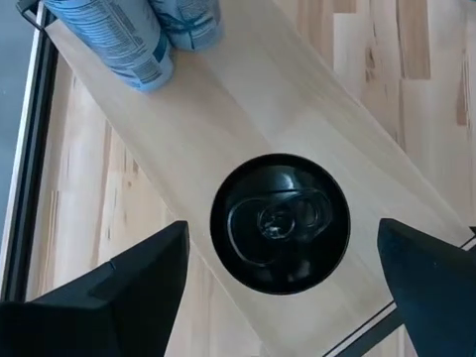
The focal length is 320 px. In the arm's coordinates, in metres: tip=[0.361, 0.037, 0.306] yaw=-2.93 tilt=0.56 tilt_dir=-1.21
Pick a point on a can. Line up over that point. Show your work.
Can: pixel (115, 25)
Spot straight below the gripper: (284, 244)
Offset right in the picture ≈ -0.103 m
Offset up in the picture ≈ 0.135 m
Picture right, in the arm's axes = (cos(yaw), sin(yaw)) = (cos(-2.93), sin(-2.93)) = (-0.978, -0.210)
Picture up, in the arm's axes = (-sin(yaw), cos(yaw)) = (0.210, -0.978)
Move = offset right × picture right + offset up × picture up = -0.103 × (-0.978, -0.210) + 0.135 × (0.210, -0.978) = (0.129, -0.110) m
Target = tip + move = (0.361, 0.037) + (0.129, -0.110) = (0.490, -0.073) m
Length of the move = √(0.129² + (-0.110)²) = 0.170 m
Lined up already (within 0.02 m)? 0.170 ≥ 0.02, so no
